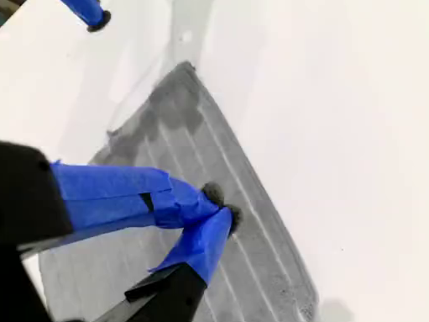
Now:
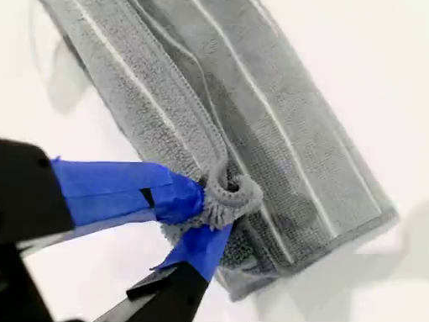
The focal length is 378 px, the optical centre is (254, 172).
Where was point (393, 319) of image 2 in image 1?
out of view
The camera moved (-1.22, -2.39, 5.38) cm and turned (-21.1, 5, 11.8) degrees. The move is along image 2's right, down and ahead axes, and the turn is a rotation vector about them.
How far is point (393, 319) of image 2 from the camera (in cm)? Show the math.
Match in image 1: out of view, so can't triangulate
Estimated depth ~ 21.0 cm
